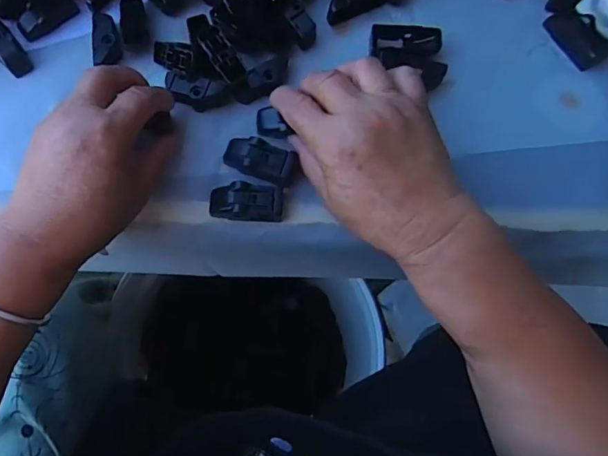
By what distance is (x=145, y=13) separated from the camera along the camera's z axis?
14.15 inches

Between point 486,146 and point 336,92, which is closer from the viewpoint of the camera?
point 336,92

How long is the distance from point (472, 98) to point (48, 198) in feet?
0.996

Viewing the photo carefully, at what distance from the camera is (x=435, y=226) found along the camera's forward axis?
28.1 centimetres

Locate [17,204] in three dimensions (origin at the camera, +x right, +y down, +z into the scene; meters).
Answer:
(-0.163, -0.014, 0.259)

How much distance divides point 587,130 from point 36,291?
38.2 cm

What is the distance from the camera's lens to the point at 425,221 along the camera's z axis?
0.282 meters

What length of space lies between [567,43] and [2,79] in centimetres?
43.6

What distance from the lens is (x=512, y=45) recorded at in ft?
1.292

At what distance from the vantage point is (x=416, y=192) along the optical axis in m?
0.284

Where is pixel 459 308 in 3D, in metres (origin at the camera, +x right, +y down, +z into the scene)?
(0.085, 0.044, 0.287)

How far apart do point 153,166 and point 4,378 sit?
0.504ft

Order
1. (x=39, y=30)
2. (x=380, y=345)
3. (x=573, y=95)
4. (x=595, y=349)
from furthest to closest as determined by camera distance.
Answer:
1. (x=380, y=345)
2. (x=573, y=95)
3. (x=39, y=30)
4. (x=595, y=349)

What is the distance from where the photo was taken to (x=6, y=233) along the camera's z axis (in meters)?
0.249

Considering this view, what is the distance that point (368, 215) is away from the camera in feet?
0.947

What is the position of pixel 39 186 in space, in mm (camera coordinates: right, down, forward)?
(-151, -24, 260)

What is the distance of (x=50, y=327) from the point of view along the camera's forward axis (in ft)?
1.262

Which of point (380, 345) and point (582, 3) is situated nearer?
point (582, 3)

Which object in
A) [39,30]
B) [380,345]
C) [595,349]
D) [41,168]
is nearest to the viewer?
[41,168]

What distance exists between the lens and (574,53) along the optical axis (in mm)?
392

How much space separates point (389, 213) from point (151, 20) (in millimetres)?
238

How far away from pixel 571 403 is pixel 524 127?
19.0cm

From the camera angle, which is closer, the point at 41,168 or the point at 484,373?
the point at 41,168
